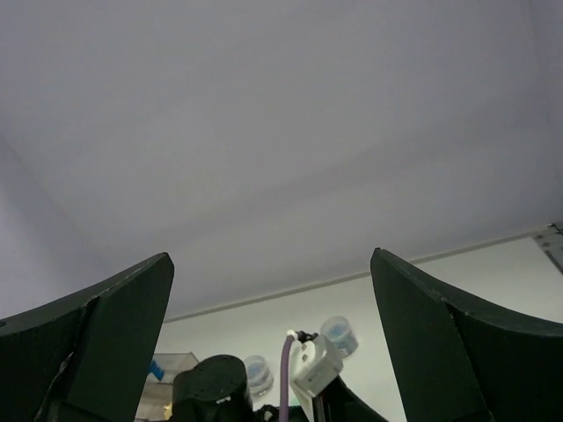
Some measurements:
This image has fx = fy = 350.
Compute the depth of point (456, 386) in camera coordinates. -> 7.7 cm
distance camera point (149, 177) -> 88.8 cm
Work out how far point (538, 31) is from point (460, 224). -> 38.9 cm
Point (365, 47) and point (460, 224): which is further from the camera? -> Point (460, 224)
